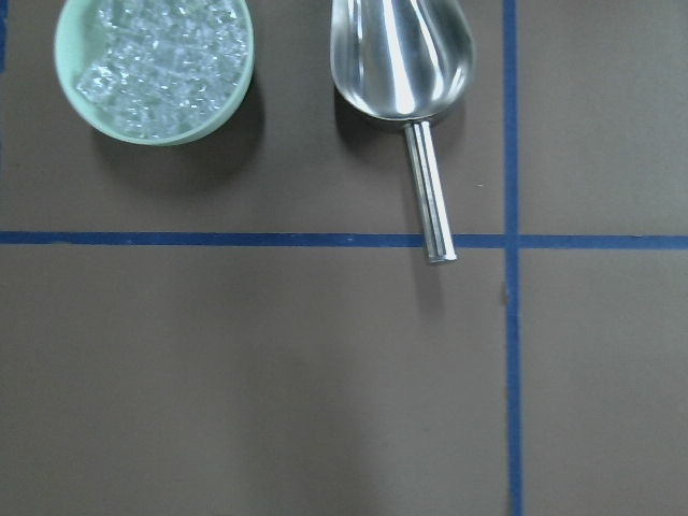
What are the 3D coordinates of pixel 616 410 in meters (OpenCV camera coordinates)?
(0.195, 0.111, 0.357)

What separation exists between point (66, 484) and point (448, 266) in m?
0.334

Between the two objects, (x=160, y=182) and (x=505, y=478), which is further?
(x=160, y=182)

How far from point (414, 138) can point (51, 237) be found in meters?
0.288

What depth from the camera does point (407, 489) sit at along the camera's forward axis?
363 millimetres

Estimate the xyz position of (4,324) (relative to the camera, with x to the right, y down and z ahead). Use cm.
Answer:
(-26.5, 5.3, 38.5)

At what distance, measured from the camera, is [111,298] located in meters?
0.381

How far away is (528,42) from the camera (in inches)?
14.70

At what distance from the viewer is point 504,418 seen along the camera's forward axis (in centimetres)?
36.2

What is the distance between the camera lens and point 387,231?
0.372 metres

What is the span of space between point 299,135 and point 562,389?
0.887 feet

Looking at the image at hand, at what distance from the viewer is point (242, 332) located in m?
0.375

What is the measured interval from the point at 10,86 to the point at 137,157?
12.1 cm

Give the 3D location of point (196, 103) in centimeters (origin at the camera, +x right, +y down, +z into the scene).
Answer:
(-10.4, -10.6, 34.7)

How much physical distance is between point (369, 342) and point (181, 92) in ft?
0.734

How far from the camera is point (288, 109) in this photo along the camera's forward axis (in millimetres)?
381

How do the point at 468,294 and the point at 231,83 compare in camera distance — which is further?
the point at 468,294

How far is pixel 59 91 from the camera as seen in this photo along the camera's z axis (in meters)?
0.392

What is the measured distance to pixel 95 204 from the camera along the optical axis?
385mm

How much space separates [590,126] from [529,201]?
0.072 meters
